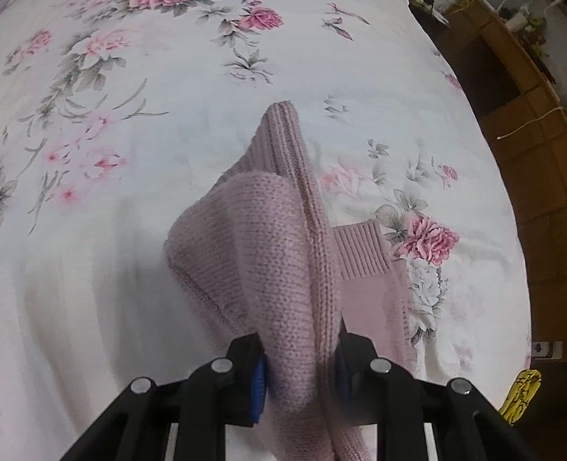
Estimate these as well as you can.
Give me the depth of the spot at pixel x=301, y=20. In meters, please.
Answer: 0.466 meters
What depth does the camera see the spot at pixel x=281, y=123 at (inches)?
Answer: 5.1 inches
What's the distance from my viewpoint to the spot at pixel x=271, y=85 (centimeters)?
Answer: 40.1 centimeters
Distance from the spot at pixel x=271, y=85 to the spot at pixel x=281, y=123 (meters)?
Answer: 0.330 meters
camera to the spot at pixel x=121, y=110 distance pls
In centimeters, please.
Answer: 31.5 centimeters
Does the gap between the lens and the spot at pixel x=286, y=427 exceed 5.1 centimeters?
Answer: yes
